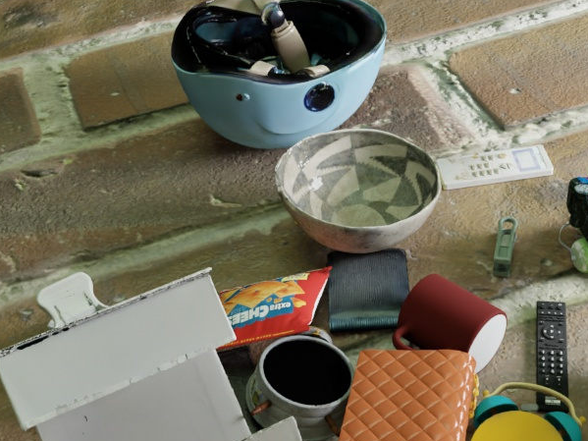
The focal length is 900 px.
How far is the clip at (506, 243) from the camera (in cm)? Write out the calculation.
Edges: (509, 216), (500, 277)
Actual span ~ 6.8 cm
Span in the image = sqrt((509 - 500)**2 + (277 - 216)**2) = 62 px
Depth = focal length * actual span / span in the image = 900 * 6.8 / 62 = 98.7 cm
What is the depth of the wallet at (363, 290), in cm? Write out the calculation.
Edges: (368, 253), (368, 331)
Actual span ~ 8.4 cm
Span in the image = 331 - 253 = 78 px
Depth = focal length * actual span / span in the image = 900 * 8.4 / 78 = 96.9 cm
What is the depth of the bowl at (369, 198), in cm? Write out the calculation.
Edges: (275, 186), (443, 186)
Actual span ~ 18.5 cm
Span in the image = 443 - 275 = 168 px
Depth = focal length * actual span / span in the image = 900 * 18.5 / 168 = 99.1 cm
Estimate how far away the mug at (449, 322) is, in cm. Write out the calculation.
Edges: (401, 306), (504, 336)
Actual span ~ 10.4 cm
Span in the image = sqrt((504 - 401)**2 + (336 - 306)**2) = 107 px
Depth = focal length * actual span / span in the image = 900 * 10.4 / 107 = 87.5 cm
